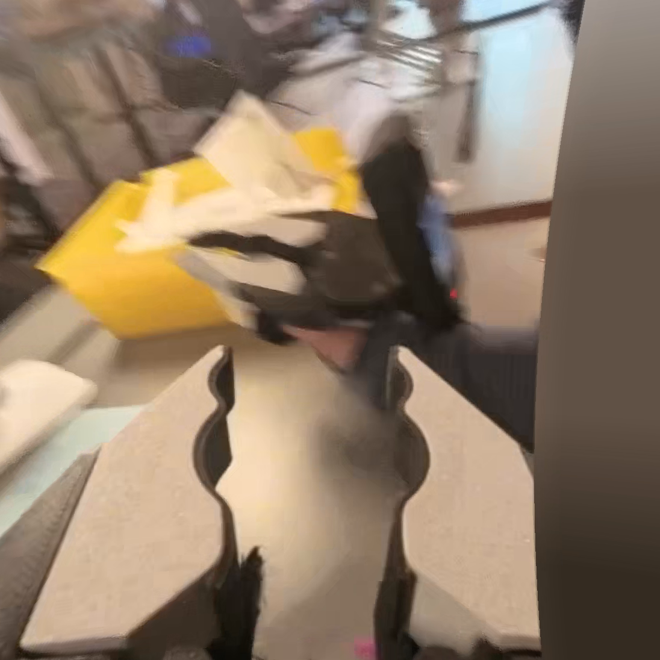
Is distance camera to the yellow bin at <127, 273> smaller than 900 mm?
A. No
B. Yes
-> B. Yes
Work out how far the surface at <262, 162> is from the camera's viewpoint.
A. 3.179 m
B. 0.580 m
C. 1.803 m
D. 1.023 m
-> B. 0.580 m
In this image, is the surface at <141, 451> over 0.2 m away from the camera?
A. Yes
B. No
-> B. No
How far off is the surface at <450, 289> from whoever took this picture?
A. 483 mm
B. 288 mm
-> B. 288 mm
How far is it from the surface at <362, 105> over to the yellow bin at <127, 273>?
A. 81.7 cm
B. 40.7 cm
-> A. 81.7 cm
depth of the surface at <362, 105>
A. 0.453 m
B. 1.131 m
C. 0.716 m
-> B. 1.131 m
